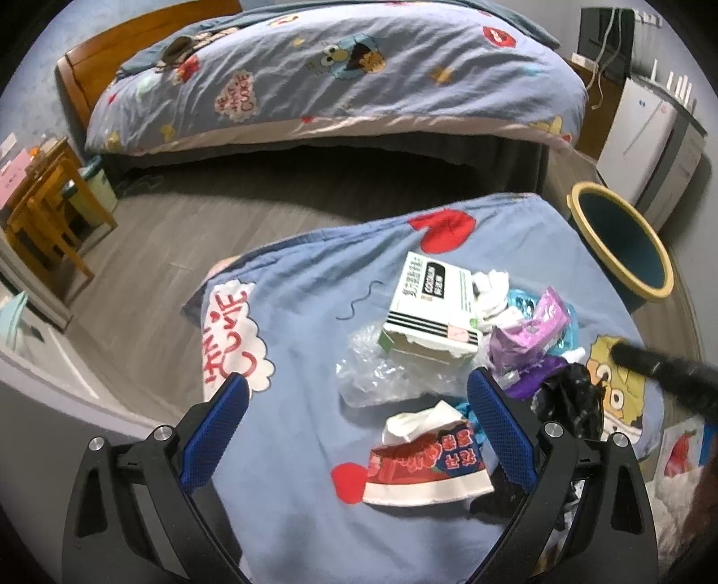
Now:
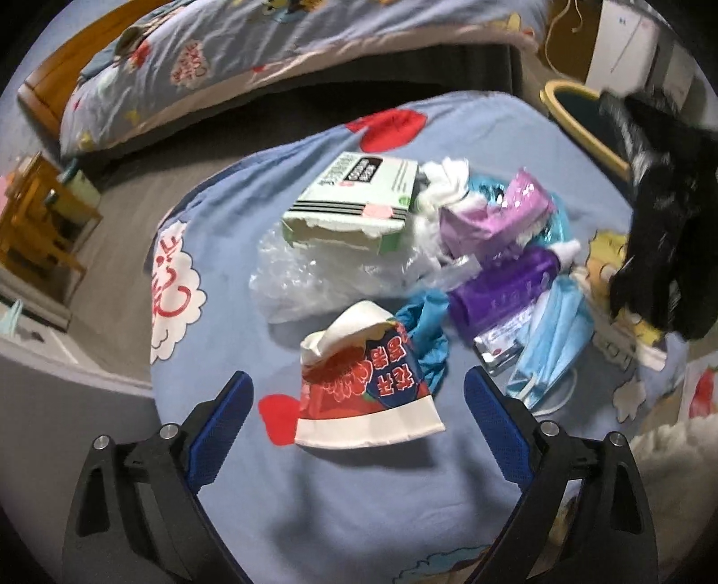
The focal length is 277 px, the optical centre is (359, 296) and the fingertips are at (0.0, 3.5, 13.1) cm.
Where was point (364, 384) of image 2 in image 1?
[434, 460]
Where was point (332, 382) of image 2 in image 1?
[406, 458]
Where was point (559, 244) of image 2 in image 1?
[569, 350]
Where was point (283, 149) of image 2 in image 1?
[350, 232]
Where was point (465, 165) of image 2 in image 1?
[505, 277]
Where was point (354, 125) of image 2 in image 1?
[416, 221]
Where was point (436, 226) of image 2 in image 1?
[487, 339]
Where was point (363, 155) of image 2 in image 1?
[427, 259]
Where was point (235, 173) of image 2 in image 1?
[300, 246]
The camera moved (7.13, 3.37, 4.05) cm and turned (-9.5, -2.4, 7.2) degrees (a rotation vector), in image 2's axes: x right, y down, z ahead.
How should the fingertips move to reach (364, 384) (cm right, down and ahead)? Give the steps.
Same point in image 1: (434, 460)
Lens distortion: too large to triangulate
Depth ≈ 14.2 cm
Right of the camera = (x - centre x) × depth / focal length = (364 - 359) × 14.2 / 277 = 0.3 cm
Down from the camera = (y - centre y) × depth / focal length = (384 - 296) × 14.2 / 277 = 4.5 cm
Offset = (right, down, depth) - fingertips = (0.3, 4.5, 14.2) - (0.0, 3.5, 13.1) = (0.3, 1.0, 1.1) cm
Between the fingers? maybe
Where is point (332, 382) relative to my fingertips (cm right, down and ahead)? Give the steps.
Same point in image 1: (406, 458)
Lens distortion: too large to triangulate
Depth ≈ 15.4 cm
Right of the camera ≈ -1.5 cm
Down from the camera ≈ 5.0 cm
Offset = (right, down, depth) - fingertips = (-1.5, 5.0, 15.4) - (0.0, 3.5, 13.1) = (-1.5, 1.5, 2.3) cm
Between the fingers? no
